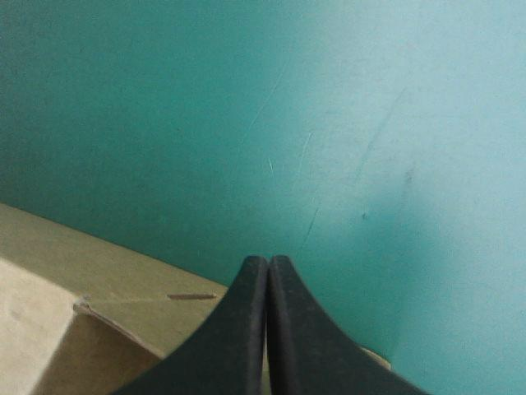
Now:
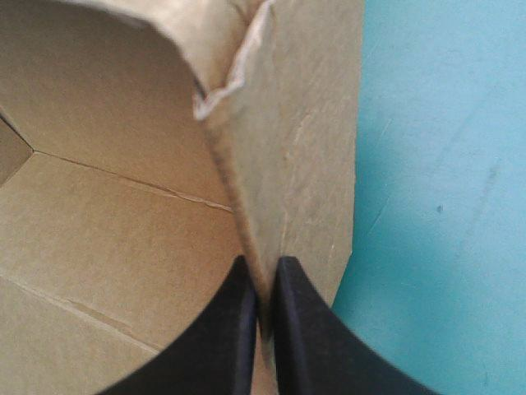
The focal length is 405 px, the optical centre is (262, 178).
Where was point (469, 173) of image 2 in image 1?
[387, 179]
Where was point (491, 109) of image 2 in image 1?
[401, 115]
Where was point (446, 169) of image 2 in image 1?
[366, 177]
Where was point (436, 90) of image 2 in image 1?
[349, 100]
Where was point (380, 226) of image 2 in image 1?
[312, 239]
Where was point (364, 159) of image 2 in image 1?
[291, 175]
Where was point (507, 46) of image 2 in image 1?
[410, 51]
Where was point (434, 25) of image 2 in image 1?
[340, 36]
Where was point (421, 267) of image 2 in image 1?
[353, 274]
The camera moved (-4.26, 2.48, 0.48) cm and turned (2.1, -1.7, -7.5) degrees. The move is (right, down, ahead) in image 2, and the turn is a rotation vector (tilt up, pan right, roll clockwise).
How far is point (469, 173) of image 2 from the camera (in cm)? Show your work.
Match in image 1: (387, 179)
Lens distortion: small
With the camera's turn undone = (387, 179) rotated by (-2.1, 1.7, 7.5) degrees = (398, 211)
Shift in x = 398 - 469 = -71 px
Pixels from centre = 398 - 262 = 136 px
Depth = (focal length * move right - pixels from centre * move ahead) / shift = (405 * (-4.26) - 136 * 0.48) / (-71) = (-1725.3 - 65.28) / (-71) = -1790.58 / (-71) = 25.2 cm
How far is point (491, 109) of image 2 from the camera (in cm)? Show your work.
Match in image 1: (401, 115)
Lens distortion: small
With the camera's turn undone = (401, 115) rotated by (-2.1, 1.7, 7.5) degrees = (420, 149)
Shift in x = 420 - 491 = -71 px
Pixels from centre = 420 - 262 = 158 px
Depth = (focal length * move right - pixels from centre * move ahead) / shift = (405 * (-4.26) - 158 * 0.48) / (-71) = (-1725.3 - 75.84) / (-71) = -1801.14 / (-71) = 25.4 cm
